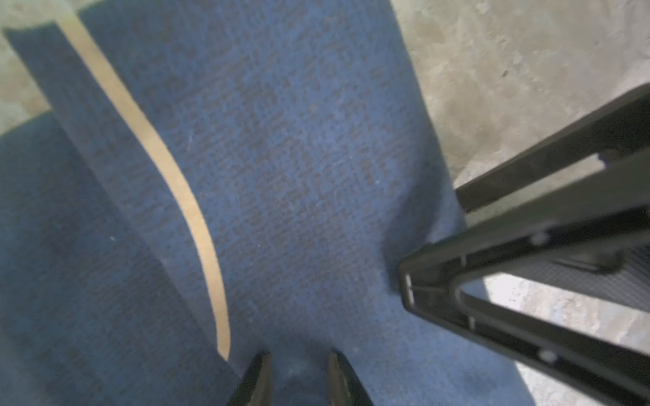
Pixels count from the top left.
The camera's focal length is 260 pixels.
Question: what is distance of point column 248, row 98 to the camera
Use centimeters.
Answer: about 8 centimeters

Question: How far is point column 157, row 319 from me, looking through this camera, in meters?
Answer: about 0.08 meters

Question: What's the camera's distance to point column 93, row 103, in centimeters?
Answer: about 7 centimeters

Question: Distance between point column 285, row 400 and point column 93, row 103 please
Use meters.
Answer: about 0.11 meters

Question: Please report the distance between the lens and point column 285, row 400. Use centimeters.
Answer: about 9 centimeters

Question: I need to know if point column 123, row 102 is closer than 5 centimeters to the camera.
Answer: nope

